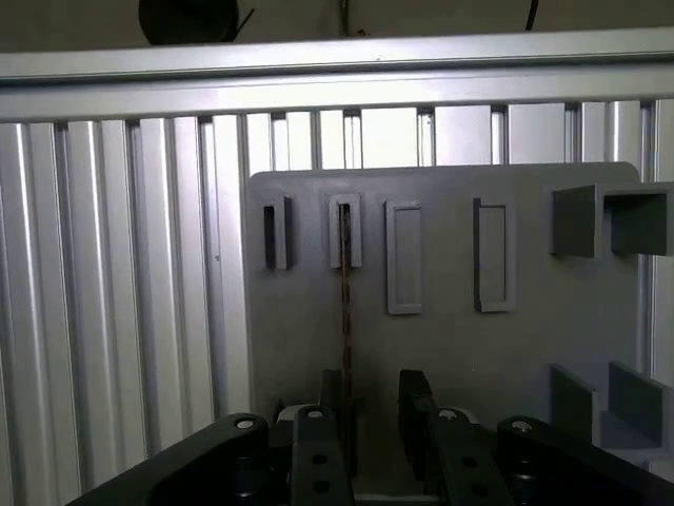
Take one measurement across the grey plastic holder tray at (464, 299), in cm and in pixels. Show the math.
True size ~ 20.4 cm
Edges: (252, 335), (636, 323)
Apparent size = sqrt((636 - 252)**2 + (335 - 323)**2) = 384 px
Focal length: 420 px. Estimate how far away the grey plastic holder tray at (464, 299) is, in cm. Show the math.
Depth = focal length * true size / apparent size = 420 * 20.4 / 384 = 22.3 cm
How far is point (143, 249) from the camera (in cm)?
22.9
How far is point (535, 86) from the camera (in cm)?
21.8
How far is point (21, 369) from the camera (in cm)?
23.3
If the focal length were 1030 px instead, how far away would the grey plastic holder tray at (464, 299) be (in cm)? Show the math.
Depth = focal length * true size / apparent size = 1030 * 20.4 / 384 = 54.7 cm
